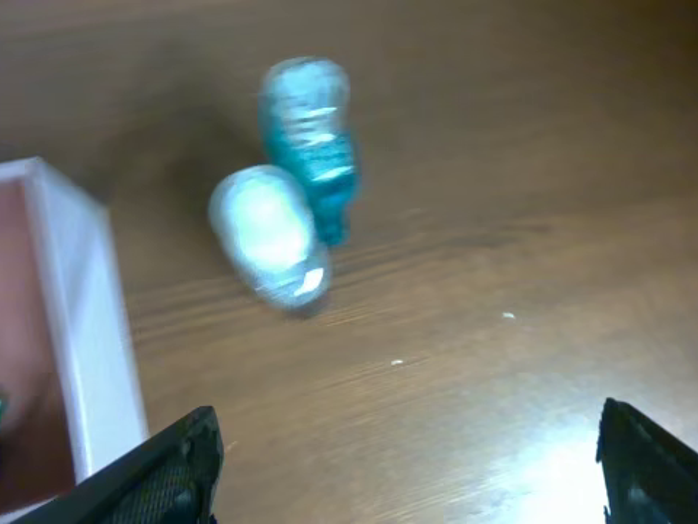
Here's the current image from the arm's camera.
Query: The distance from the gripper fingertips to the container at <85, 335> is what?
Result: 10.1 inches.
